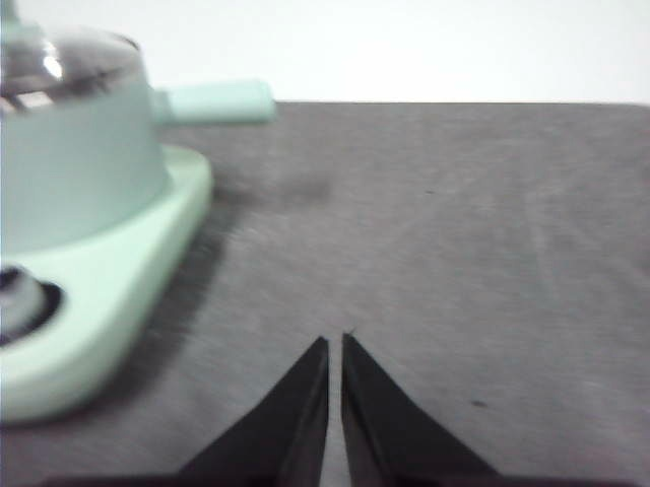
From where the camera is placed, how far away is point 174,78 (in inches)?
27.23

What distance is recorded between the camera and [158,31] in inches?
25.81

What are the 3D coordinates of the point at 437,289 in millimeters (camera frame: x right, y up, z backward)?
(74, -34, -325)

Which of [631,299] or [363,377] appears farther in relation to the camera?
[631,299]

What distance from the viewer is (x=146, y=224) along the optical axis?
29.6 centimetres

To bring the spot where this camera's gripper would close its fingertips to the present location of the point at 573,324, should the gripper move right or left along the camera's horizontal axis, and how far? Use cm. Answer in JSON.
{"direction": "right", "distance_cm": 15.2}

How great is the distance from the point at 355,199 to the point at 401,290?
0.141 metres

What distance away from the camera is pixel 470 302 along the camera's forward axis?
0.313m

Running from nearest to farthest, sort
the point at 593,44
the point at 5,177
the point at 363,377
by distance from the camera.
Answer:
the point at 363,377
the point at 5,177
the point at 593,44

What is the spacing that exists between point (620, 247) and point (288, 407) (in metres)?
0.366

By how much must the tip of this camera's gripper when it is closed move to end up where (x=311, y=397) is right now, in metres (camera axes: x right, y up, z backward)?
(-0.005, 0.000, 0.035)

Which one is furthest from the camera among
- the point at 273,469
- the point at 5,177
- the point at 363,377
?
the point at 5,177

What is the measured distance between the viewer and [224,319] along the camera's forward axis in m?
0.302

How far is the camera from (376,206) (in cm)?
42.8

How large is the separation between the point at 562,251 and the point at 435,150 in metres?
0.219

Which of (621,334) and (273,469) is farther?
(621,334)

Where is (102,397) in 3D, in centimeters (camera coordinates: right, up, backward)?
(-12.7, -8.5, -25.2)

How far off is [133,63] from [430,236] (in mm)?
251

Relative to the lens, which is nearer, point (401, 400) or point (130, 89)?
point (401, 400)

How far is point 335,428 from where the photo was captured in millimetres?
234

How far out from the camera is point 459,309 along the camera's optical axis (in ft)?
1.007

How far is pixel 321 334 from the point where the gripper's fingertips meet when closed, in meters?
0.169

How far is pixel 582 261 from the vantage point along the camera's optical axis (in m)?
0.350

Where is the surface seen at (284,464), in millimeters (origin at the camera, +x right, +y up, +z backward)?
(-7, -33, -69)

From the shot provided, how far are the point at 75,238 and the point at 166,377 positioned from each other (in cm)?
10.0

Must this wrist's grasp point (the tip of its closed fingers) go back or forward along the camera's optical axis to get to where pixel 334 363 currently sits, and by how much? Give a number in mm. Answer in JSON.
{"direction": "forward", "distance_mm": 146}

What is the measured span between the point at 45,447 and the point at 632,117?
28.67 inches
